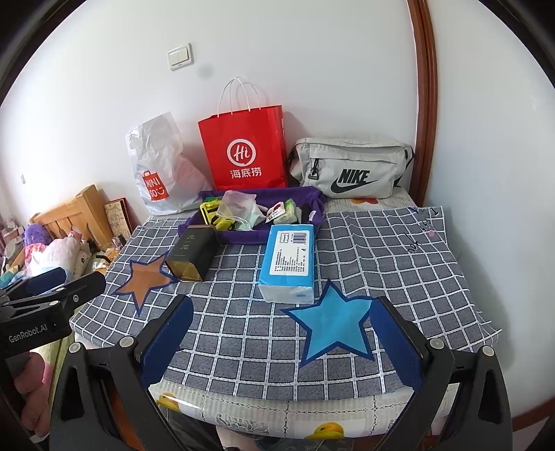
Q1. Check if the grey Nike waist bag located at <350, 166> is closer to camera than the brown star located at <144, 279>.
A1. No.

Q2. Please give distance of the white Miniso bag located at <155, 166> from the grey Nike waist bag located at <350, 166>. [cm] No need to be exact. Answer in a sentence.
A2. The actual distance between the white Miniso bag located at <155, 166> and the grey Nike waist bag located at <350, 166> is close to 56 cm.

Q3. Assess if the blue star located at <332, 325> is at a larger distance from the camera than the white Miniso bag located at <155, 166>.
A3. No.

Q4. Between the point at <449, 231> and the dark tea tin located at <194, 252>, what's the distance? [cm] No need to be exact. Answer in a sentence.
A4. A string stretched from the point at <449, 231> to the dark tea tin located at <194, 252> would measure 73 cm.

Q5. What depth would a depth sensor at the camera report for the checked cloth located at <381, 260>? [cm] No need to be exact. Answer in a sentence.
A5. Measured from the camera, the checked cloth located at <381, 260> is 41 cm away.

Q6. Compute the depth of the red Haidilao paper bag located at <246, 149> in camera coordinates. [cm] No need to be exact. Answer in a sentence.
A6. Judging by eye, the red Haidilao paper bag located at <246, 149> is 57 cm from the camera.

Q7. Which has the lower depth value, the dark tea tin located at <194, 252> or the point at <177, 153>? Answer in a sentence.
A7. Comparing how far the dark tea tin located at <194, 252> and the point at <177, 153> are from the camera, the nearer is the dark tea tin located at <194, 252>.

